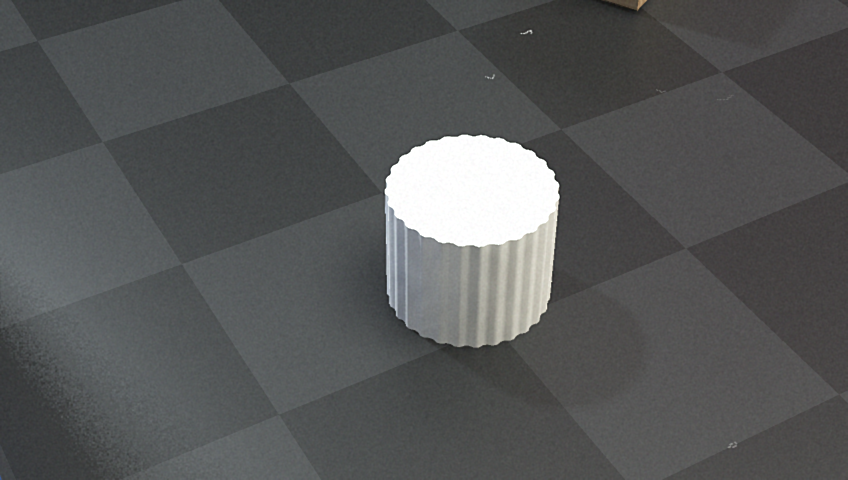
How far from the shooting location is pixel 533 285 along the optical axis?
27.7 cm

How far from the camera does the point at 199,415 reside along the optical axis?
10.51 inches

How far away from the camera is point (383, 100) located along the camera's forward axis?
0.342m

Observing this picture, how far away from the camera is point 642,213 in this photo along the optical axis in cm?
31.1

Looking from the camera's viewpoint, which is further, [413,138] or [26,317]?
[413,138]

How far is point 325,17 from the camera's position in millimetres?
369

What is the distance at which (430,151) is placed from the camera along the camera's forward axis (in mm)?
284

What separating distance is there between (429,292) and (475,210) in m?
0.019

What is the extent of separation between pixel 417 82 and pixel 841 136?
0.102 m

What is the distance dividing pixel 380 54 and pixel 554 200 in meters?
0.100

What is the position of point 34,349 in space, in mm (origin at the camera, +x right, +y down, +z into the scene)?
(-77, 22, 280)

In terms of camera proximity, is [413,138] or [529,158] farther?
[413,138]

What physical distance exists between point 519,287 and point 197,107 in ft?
0.349

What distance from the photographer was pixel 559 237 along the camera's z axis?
1.002 feet

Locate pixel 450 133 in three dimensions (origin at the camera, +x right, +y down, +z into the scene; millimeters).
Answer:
(6, -25, 333)

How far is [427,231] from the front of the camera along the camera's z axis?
0.266 meters

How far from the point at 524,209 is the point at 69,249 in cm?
10.0

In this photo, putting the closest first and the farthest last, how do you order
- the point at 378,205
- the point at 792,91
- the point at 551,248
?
the point at 551,248 → the point at 378,205 → the point at 792,91

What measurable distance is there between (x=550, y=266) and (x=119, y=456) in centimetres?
9.1

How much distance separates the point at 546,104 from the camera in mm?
341

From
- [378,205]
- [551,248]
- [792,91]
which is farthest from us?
[792,91]

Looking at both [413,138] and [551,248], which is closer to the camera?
[551,248]

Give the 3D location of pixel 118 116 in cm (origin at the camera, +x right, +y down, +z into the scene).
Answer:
(-7.3, -2.9, 33.7)
